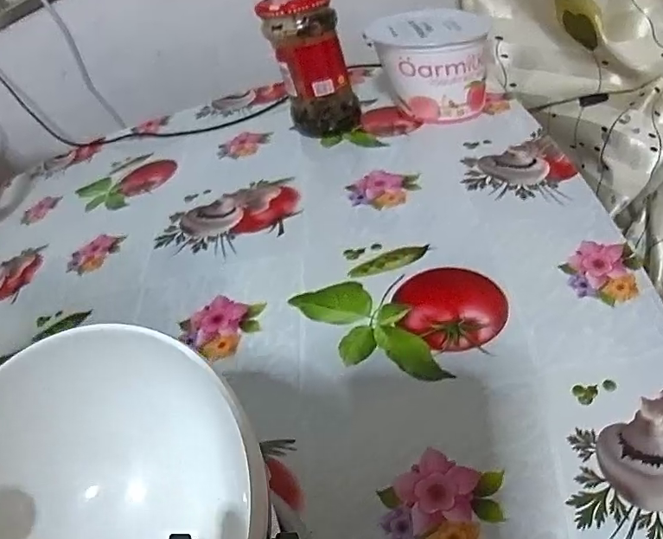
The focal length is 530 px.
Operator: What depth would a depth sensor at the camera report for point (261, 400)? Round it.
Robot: Looks like 28 centimetres.
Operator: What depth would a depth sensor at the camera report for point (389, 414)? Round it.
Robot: Looks like 26 centimetres.
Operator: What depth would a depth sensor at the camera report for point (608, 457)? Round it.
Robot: Looks like 22 centimetres.
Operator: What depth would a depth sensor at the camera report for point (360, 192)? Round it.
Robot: Looks like 41 centimetres.
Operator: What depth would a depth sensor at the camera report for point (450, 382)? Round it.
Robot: Looks like 26 centimetres.
